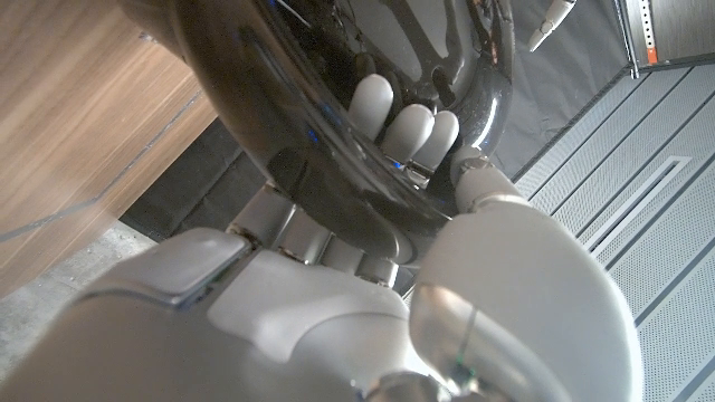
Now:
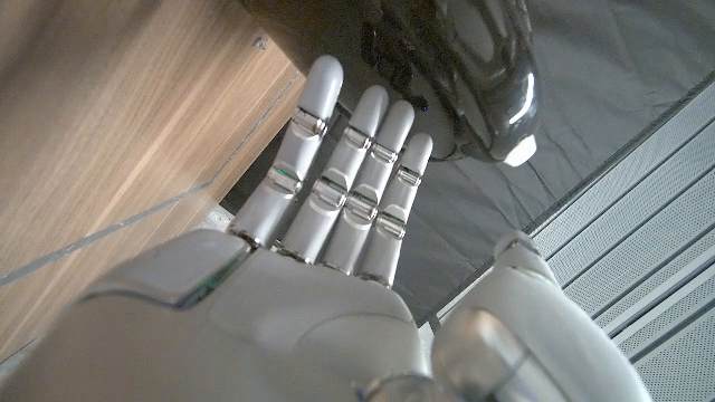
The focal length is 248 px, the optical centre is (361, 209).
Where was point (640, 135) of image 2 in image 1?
[539, 154]
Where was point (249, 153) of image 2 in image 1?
[158, 160]
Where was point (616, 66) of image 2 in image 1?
[521, 95]
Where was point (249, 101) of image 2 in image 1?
[148, 102]
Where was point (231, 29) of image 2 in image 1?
[99, 12]
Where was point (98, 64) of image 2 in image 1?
out of view
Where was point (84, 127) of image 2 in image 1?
out of view
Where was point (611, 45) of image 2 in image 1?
[517, 77]
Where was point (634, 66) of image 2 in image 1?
[533, 96]
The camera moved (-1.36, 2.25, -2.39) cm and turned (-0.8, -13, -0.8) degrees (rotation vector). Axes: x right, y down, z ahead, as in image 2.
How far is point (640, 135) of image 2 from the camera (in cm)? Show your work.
Same point in image 1: (539, 154)
Lens distortion: small
With the camera's turn undone = (539, 154) rotated by (0.8, 13, 0.8) degrees = (645, 141)
Parallax in y = 141 - 135 = 6 px, too small to triangulate
Depth ≈ 83.2 cm
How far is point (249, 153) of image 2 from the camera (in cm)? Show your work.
Same point in image 1: (158, 160)
Lens distortion: small
With the camera's turn undone = (158, 160) rotated by (0.8, 13, 0.8) degrees = (239, 161)
Parallax in x = 239 - 249 = -10 px
Pixels from centre = 239 - 361 = -122 px
Depth = (focal length * move right - pixels from centre * move ahead) / parallax = (248 * (-1.36) - (-122) * (-2.39)) / (-10) = (-337.28 - 291.58) / (-10) = -628.86 / (-10) = 62.9 cm
